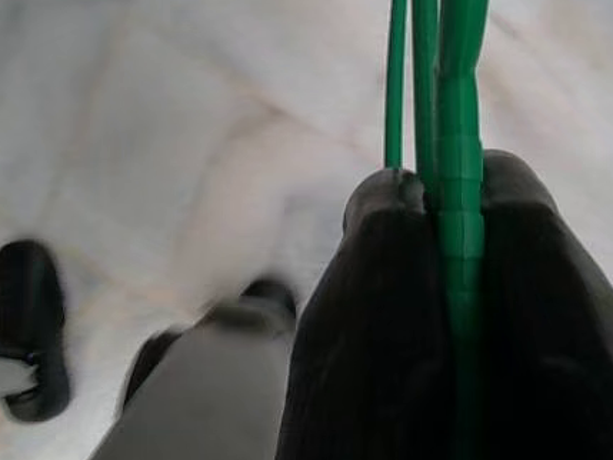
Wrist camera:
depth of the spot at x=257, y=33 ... 615 mm.
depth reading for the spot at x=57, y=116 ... 624 mm.
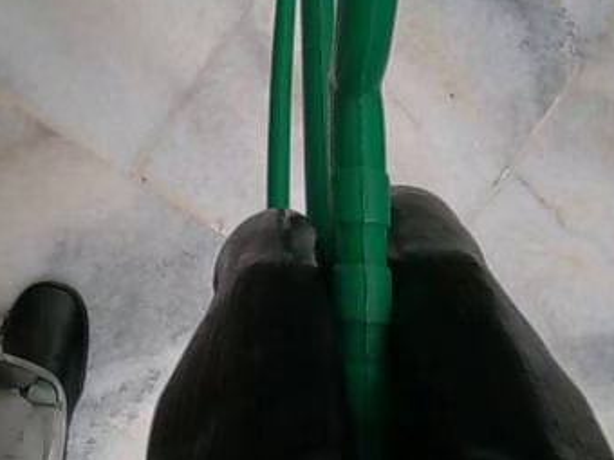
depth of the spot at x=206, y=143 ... 624 mm.
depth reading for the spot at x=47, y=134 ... 594 mm.
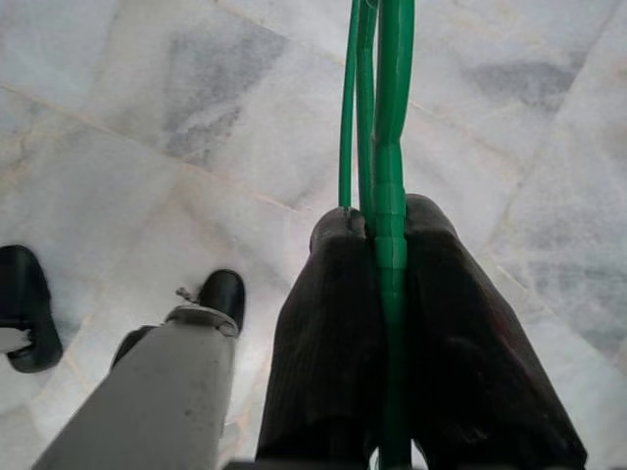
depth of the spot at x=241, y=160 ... 623 mm.
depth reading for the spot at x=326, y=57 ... 630 mm.
